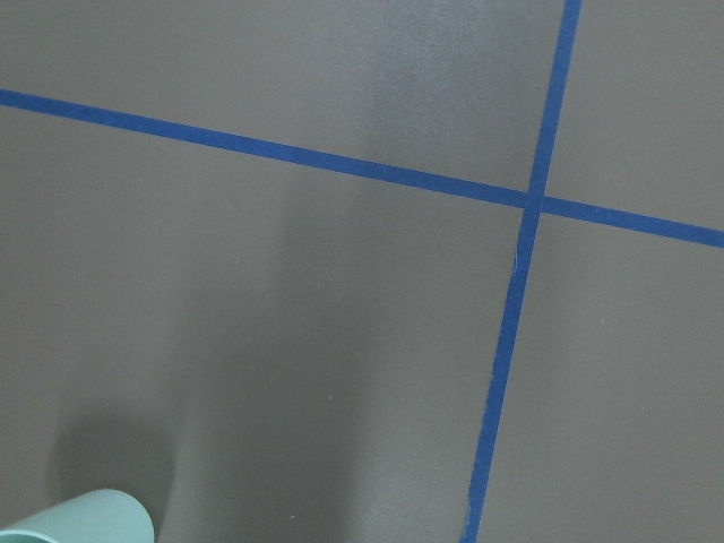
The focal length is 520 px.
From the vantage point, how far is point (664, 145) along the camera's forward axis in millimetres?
318

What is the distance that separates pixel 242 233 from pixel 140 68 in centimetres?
12.4

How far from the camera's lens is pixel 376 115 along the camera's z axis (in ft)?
1.063

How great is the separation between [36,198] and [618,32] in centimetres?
37.7

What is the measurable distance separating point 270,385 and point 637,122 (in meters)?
0.276

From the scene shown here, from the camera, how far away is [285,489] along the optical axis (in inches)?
12.36

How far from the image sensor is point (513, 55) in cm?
32.3

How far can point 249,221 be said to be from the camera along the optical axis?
323 mm

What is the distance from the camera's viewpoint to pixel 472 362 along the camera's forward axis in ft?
1.034

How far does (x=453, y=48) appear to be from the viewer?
325mm

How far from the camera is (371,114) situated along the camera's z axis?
0.324m

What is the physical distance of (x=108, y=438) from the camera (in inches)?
12.52

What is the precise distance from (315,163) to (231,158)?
0.172 ft

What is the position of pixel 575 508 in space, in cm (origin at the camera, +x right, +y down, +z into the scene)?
(12.7, 14.2, 30.9)

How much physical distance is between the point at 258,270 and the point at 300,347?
0.054 metres

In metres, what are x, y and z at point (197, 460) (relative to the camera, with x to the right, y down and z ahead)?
(-0.100, 0.116, 0.316)

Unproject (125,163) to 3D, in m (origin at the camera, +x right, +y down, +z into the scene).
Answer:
(-0.149, -0.067, 0.327)

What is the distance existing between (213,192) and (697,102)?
11.94 inches
